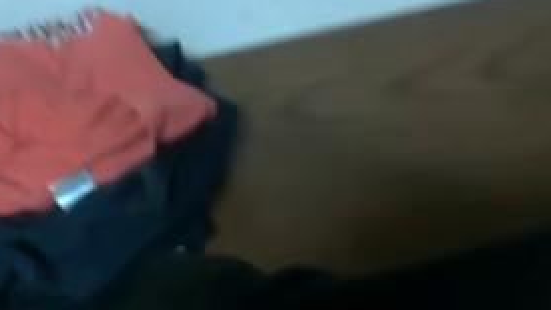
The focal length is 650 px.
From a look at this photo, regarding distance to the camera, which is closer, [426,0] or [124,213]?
[124,213]

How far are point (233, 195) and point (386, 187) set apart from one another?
14.1 cm

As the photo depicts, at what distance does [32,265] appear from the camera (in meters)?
0.474

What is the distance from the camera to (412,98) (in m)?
0.643

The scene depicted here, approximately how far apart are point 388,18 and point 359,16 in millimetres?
33

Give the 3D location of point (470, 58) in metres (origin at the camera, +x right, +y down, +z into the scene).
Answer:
(0.197, -0.098, 0.662)

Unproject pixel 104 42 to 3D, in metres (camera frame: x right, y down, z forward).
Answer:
(-0.152, -0.100, 0.563)

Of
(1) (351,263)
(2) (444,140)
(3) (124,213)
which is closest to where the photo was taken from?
(3) (124,213)

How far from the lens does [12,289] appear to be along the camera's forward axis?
0.491 m

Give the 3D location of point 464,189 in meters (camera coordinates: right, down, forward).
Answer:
(0.165, 0.030, 0.577)

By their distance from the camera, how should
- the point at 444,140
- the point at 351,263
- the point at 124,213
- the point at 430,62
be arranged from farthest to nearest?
the point at 430,62 > the point at 444,140 > the point at 351,263 > the point at 124,213

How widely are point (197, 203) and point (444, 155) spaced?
23.1 cm

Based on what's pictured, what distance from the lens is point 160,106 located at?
1.696ft

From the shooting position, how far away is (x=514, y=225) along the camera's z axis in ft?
1.806

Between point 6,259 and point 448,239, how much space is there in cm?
35.3

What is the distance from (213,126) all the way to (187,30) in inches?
6.89

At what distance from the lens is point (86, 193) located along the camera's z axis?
0.498 m

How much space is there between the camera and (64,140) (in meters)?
0.514

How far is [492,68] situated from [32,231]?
0.455 metres

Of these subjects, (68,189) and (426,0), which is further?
(426,0)

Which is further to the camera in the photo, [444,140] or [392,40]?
[392,40]

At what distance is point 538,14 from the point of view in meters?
0.682

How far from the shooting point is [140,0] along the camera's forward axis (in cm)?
65.0
